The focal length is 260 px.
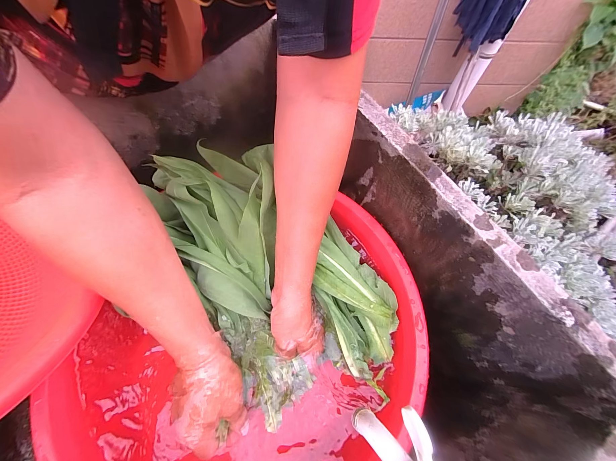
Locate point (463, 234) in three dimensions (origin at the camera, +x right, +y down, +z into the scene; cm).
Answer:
(16.1, 0.4, 27.3)

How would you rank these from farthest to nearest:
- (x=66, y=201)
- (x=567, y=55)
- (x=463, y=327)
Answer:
(x=567, y=55) → (x=463, y=327) → (x=66, y=201)

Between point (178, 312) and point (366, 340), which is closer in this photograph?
point (178, 312)

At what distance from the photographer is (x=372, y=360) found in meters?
0.302

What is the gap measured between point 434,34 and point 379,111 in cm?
64.5

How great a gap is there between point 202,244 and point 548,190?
2.199 ft

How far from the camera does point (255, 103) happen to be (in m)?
0.477

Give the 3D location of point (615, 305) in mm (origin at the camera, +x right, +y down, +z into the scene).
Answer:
(589, 143, 508)

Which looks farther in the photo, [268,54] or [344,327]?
[268,54]

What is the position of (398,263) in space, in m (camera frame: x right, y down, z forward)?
(0.112, 0.041, 0.327)

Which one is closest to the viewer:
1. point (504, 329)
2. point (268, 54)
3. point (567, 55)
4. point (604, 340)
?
point (604, 340)

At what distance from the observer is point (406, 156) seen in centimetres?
29.6

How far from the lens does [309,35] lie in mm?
171

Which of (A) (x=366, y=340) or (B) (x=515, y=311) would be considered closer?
(B) (x=515, y=311)

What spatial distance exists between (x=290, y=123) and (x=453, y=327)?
0.309 meters

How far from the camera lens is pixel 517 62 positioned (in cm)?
97.6

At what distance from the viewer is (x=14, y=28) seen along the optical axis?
167 mm

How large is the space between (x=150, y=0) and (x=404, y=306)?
0.361 meters

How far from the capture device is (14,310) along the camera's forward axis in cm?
30.4

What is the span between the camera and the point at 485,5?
0.711m

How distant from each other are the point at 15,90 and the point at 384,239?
339mm

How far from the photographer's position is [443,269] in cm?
30.9

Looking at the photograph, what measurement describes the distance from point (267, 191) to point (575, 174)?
0.666 metres
